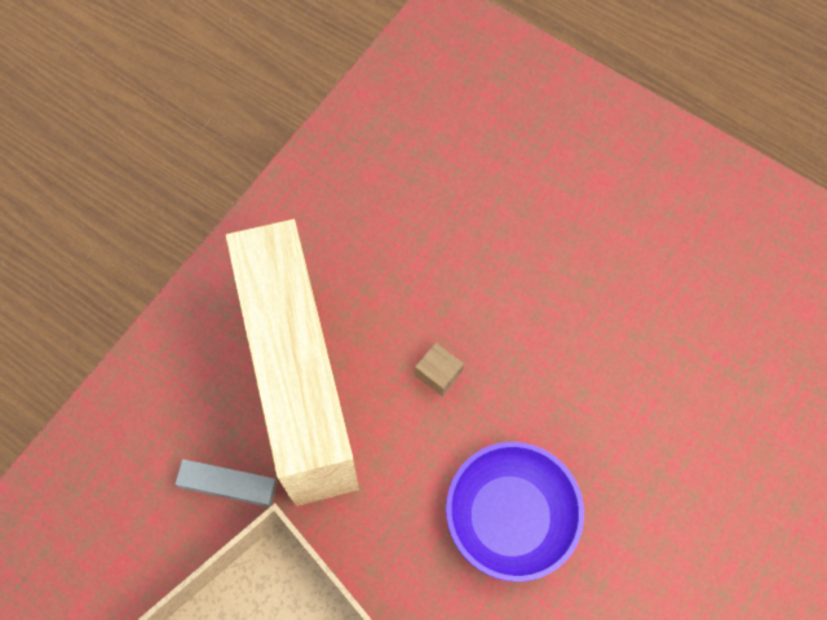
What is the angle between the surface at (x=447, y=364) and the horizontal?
0°
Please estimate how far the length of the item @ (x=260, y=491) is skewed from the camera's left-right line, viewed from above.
12°
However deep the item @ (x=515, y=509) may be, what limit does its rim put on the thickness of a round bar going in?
11.2 cm
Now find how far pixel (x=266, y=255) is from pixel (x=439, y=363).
19.6 cm
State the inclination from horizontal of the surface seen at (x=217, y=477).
0°
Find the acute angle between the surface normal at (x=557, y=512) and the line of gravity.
39°
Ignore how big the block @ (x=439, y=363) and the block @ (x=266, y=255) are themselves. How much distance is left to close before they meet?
7.7 cm
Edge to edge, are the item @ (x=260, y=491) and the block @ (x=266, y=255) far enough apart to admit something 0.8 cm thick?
yep
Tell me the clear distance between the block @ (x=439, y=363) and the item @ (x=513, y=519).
6.8 cm
